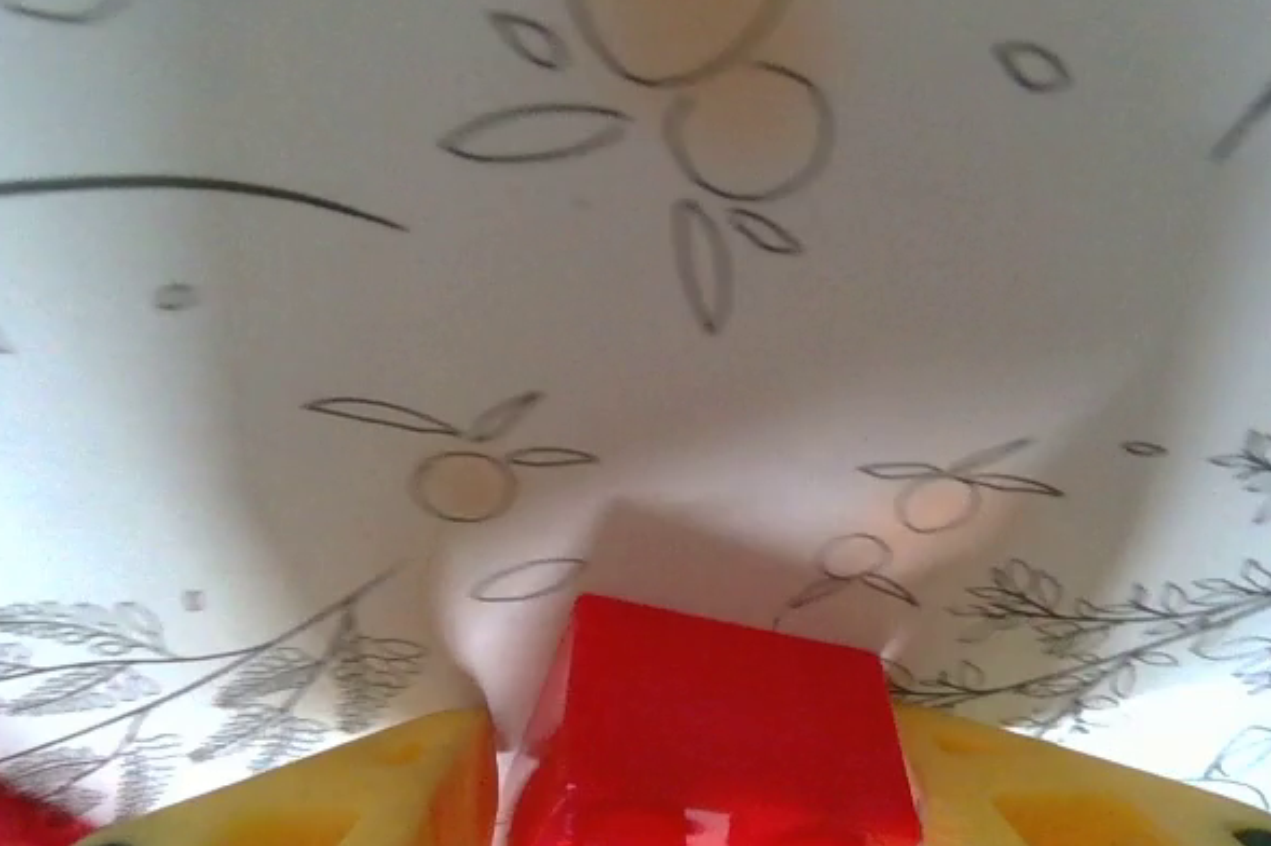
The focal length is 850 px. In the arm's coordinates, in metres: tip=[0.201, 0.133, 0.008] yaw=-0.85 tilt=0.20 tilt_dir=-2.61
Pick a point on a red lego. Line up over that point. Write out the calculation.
Red lego: pixel (715, 795)
Where the gripper would land: (677, 743)
Gap right in the picture ≈ 0.004 m
Gap up in the picture ≈ 0.018 m, ignoring height (the point only appears below the landing spot because of the viewpoint)
Picture right, in the arm's axes = (cos(yaw), sin(yaw)) = (cos(-0.85), sin(-0.85)) = (0.660, -0.751)
Picture up, in the arm's axes = (-sin(yaw), cos(yaw)) = (0.751, 0.660)
Move = gap right × picture right + gap up × picture up = 0.004 × (0.660, -0.751) + 0.018 × (0.751, 0.660) = (0.016, 0.009) m
Goal = tip + move = (0.201, 0.133) + (0.016, 0.009) = (0.217, 0.142) m
Distance to move = √(0.016² + 0.009²) = 0.018 m
Lined up to begin with (within 0.02 m)? 0.018 < 0.02, so yes
